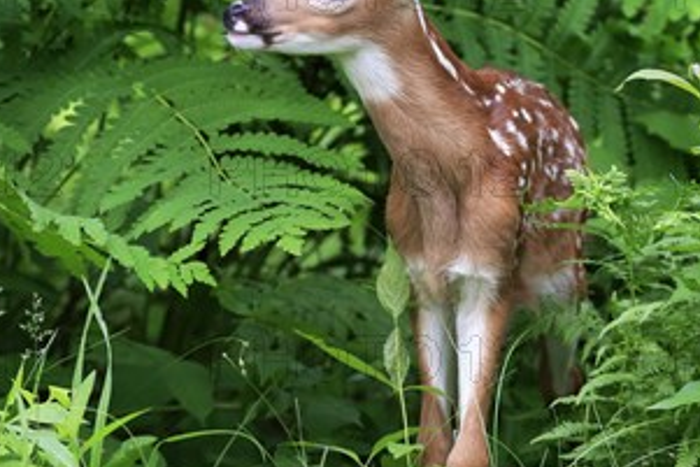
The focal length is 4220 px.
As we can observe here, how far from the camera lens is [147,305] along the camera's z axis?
38.3 ft

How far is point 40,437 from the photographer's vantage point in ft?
25.7

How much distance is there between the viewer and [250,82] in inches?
389

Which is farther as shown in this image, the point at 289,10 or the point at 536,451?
the point at 536,451

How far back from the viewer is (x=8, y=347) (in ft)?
35.8

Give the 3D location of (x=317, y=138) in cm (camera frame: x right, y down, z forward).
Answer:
(-8, -25, 1096)

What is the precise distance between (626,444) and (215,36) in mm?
3732

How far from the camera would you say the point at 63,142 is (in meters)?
9.73

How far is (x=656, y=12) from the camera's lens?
10885 mm

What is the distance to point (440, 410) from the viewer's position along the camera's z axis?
29.2ft

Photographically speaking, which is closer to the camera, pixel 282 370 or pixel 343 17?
pixel 343 17

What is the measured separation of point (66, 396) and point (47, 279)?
3312 mm

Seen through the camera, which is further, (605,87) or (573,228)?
(605,87)

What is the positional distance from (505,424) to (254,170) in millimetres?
1385

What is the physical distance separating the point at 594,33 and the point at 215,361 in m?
1.32

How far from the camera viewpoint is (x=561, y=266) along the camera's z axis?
30.2 ft

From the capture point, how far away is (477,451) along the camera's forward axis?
337 inches

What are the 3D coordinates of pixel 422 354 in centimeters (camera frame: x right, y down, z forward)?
(15, 26, 890)

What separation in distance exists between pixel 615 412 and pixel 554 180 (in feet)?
1.72

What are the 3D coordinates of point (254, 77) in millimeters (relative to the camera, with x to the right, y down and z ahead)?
(-224, -366, 9913)

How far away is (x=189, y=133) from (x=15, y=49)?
0.92 metres
